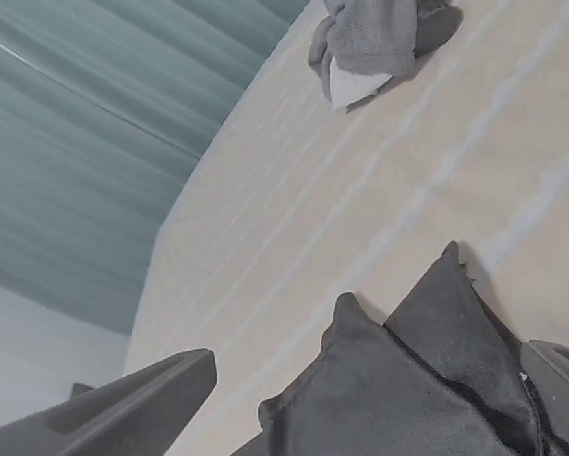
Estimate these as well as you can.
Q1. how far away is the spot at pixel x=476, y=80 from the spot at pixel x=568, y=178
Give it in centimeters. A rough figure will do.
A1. 12 cm

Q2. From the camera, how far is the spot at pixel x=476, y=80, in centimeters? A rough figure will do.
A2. 21 cm

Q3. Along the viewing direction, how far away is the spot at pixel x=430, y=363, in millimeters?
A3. 163 mm

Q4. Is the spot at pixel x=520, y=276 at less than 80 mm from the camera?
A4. Nope

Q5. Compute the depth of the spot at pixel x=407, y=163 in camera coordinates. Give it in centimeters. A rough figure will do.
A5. 25 cm

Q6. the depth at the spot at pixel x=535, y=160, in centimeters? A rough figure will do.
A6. 15 cm

